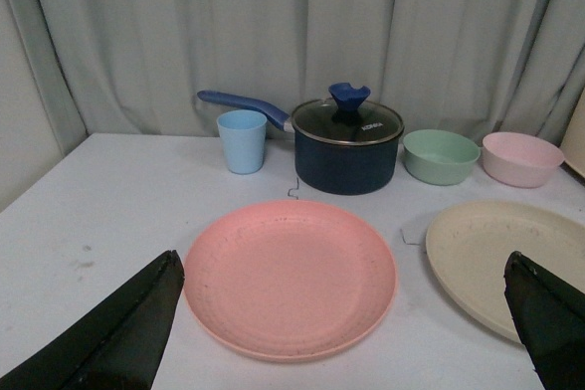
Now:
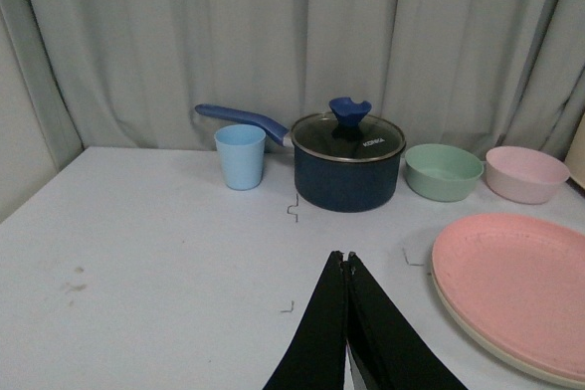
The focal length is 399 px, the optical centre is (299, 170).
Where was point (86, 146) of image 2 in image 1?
[90, 132]
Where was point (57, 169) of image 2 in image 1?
[62, 154]
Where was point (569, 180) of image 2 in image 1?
[563, 164]
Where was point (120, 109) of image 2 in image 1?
[124, 96]
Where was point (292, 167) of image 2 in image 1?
[292, 152]
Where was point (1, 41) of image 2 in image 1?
[8, 27]
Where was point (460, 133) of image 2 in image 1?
[457, 120]
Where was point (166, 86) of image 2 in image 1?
[169, 72]
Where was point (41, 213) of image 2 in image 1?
[48, 196]
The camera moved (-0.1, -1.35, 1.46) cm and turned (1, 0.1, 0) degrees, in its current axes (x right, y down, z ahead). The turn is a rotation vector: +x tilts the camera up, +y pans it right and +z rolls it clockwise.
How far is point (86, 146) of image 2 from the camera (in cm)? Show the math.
In image 1: (90, 132)
Lens distortion: small
With the camera's turn undone = (90, 132) rotated by (-1, -0.1, 0) degrees = (89, 139)
Disparity in y = 139 - 146 = -7 px, too small to triangulate
Depth ≈ 73.9 cm
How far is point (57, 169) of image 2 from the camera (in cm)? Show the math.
In image 1: (62, 154)
Lens distortion: small
With the camera's turn undone = (62, 154) rotated by (-1, -0.1, 0) degrees = (61, 161)
Disparity in y = 161 - 169 = -8 px, too small to triangulate
Depth ≈ 66.9 cm
